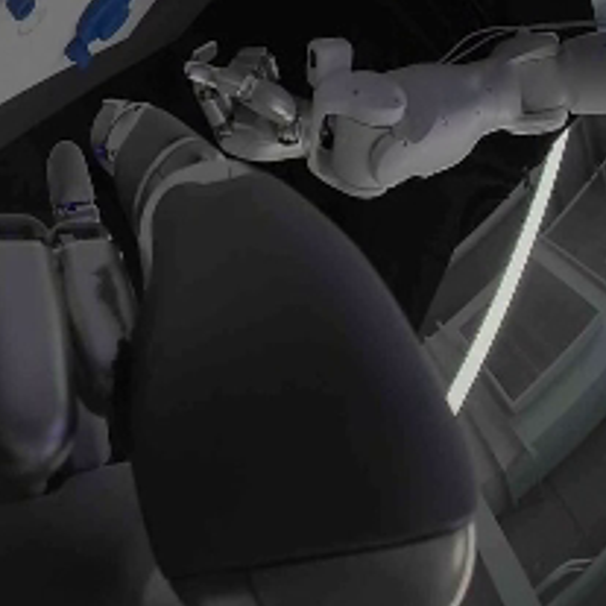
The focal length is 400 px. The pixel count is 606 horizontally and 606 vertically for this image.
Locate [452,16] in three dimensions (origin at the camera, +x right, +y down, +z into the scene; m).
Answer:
(0.561, -0.739, 1.196)

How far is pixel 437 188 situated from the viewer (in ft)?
4.381

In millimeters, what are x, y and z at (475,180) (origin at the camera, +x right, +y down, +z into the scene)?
(643, -327, 1385)

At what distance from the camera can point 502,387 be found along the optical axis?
2.196m

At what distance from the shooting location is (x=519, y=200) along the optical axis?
266.8cm

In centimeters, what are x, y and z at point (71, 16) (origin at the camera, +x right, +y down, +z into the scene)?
(-17.1, -17.9, 23.2)

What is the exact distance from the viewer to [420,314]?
1425 mm

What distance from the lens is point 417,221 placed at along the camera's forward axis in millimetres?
1328

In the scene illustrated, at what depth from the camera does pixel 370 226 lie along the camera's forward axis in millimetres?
1250

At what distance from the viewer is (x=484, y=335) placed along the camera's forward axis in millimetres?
1704

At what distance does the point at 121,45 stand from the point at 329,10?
765mm

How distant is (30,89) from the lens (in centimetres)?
27.5

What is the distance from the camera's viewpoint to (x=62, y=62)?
28.9 cm
